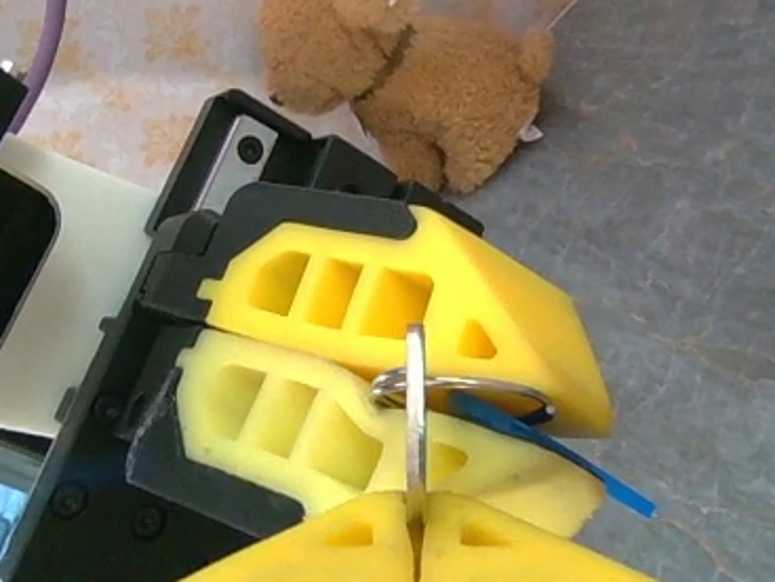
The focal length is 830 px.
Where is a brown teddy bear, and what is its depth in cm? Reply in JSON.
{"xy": [445, 89], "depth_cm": 64.1}
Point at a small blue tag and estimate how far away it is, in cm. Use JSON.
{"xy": [464, 405], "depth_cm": 10.5}
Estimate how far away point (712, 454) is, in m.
0.451
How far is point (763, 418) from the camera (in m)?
0.446
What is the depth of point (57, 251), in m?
0.152
